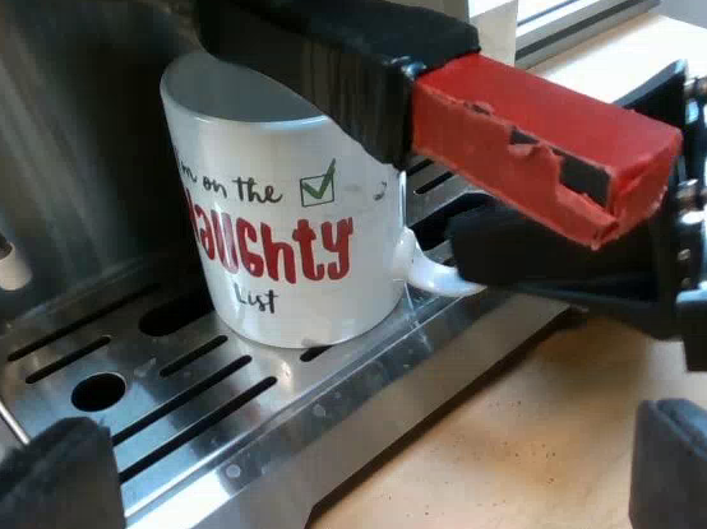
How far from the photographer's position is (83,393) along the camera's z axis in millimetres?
285

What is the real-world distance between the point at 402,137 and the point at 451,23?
0.03 metres

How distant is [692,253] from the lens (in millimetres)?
211

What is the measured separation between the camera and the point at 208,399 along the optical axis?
0.907ft

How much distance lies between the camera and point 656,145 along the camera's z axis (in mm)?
127

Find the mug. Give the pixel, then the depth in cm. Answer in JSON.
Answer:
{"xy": [278, 227], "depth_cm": 25.8}

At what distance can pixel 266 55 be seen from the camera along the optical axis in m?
0.18

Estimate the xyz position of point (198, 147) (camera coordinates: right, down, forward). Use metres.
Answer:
(-0.048, -0.036, 0.243)

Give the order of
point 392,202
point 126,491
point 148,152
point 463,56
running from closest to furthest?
point 463,56 < point 126,491 < point 392,202 < point 148,152

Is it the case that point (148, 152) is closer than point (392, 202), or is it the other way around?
point (392, 202)

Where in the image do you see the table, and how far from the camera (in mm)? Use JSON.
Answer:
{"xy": [508, 482], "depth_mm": 307}

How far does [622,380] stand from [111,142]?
24.0cm

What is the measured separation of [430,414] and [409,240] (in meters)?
0.07

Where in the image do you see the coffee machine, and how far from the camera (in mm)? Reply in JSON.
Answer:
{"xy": [49, 125], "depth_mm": 287}

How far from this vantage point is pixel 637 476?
115mm

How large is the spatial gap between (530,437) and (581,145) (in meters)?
0.22

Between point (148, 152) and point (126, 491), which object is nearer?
point (126, 491)

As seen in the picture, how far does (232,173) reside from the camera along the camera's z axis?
24.6 cm

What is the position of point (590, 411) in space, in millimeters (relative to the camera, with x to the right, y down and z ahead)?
(102, 64, 334)

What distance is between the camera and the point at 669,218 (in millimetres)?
218
